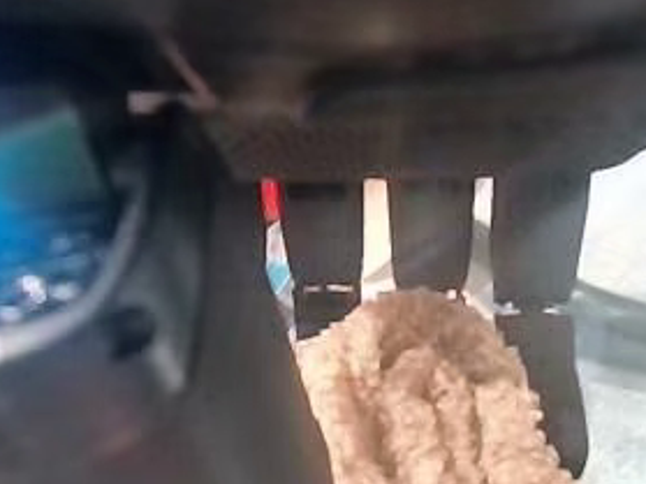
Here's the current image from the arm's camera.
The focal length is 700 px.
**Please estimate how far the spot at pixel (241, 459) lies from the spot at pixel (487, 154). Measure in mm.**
Looks like 37 mm.

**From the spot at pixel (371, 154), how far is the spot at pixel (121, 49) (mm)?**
My estimate is 24 mm.

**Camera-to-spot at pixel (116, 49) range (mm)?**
Close to 56 mm.

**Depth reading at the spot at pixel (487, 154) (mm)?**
Maybe 68 mm.

